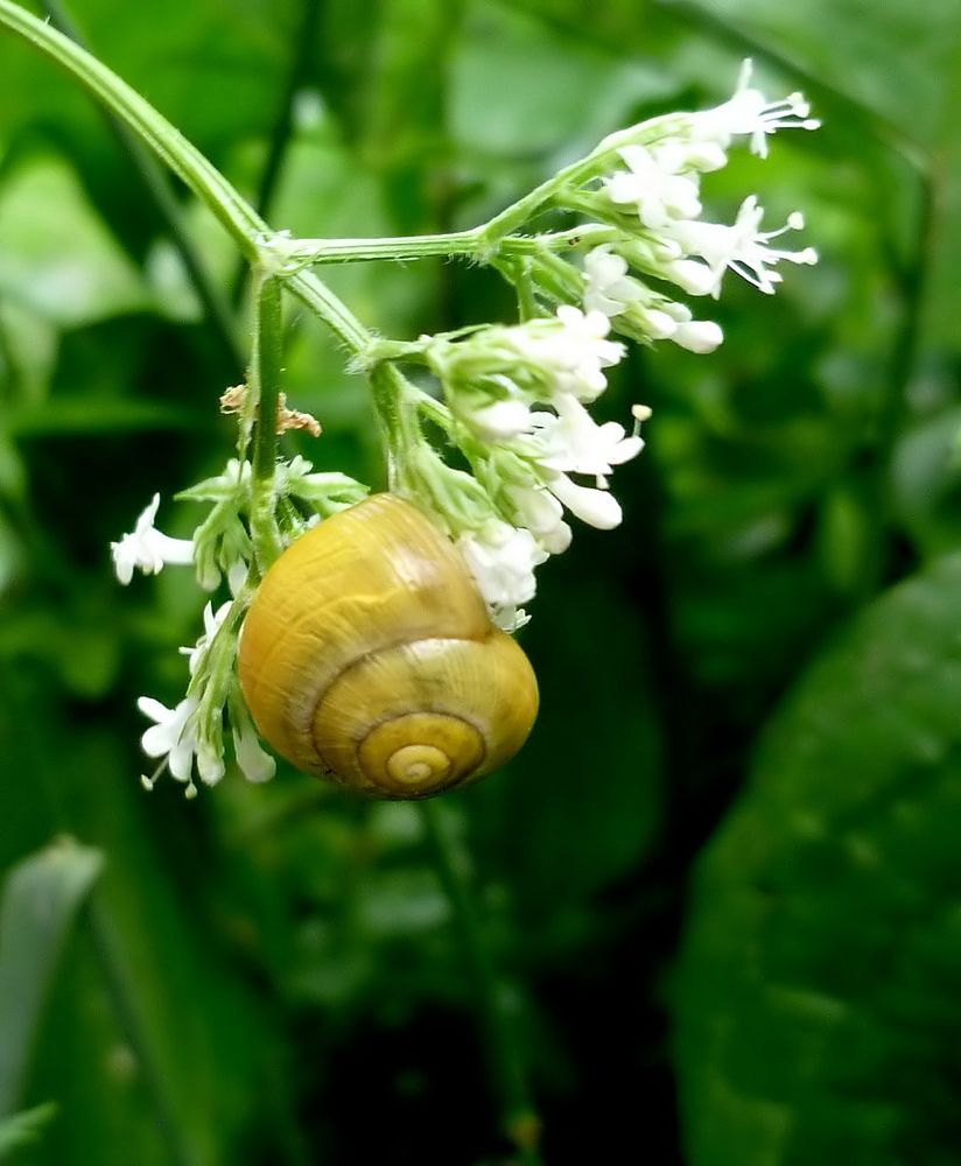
What size is the flower cluster seen at (x=485, y=400) along its longest edge?
=> about 5.9 centimeters
distance camera the white flower seen at (x=742, y=246)
=> about 13.3 centimeters
the white flower seen at (x=742, y=246), width
=> about 0.7 centimeters
What is the longest dimension of the white flower seen at (x=742, y=246)?
=> about 1.0 centimeters
the snail shell seen at (x=381, y=658) how wide
=> about 1.9 centimeters
i need the depth for the flower cluster seen at (x=485, y=400)
=> about 12.3 centimeters
